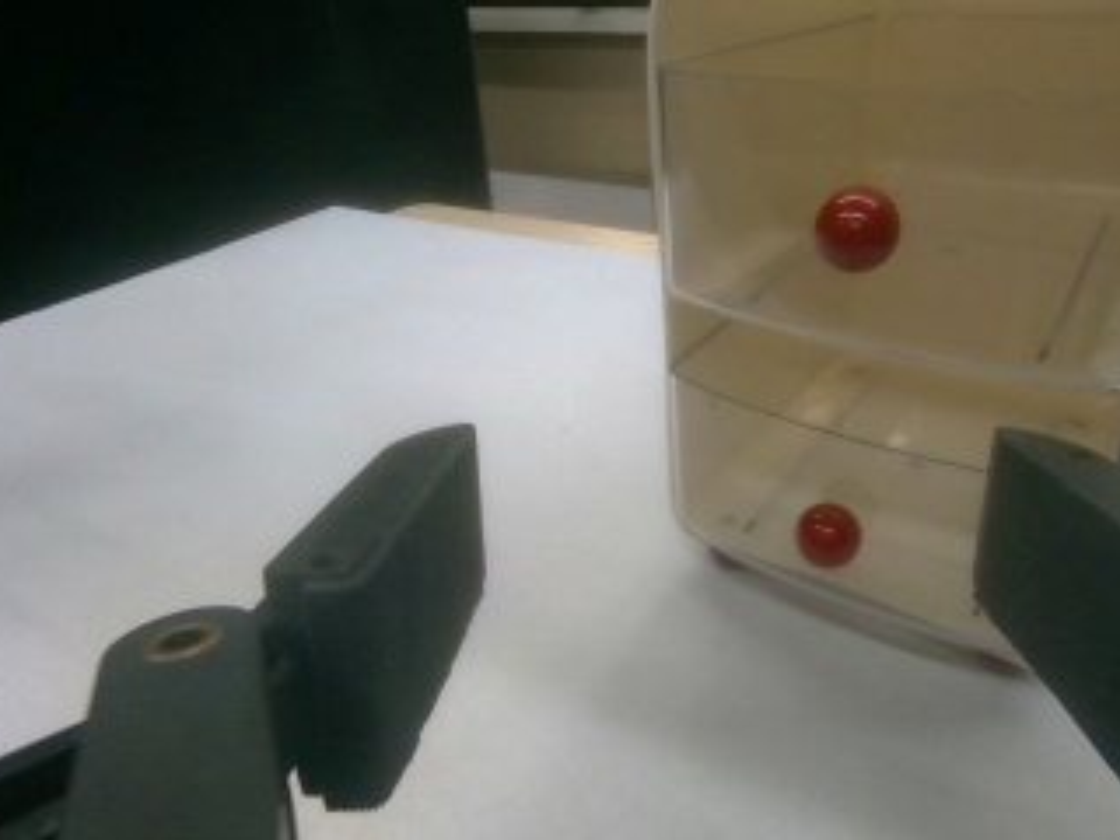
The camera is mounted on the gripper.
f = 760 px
* **the red knob aperture needed:** 1.6 cm
* **depth of the red knob:** 19.5 cm
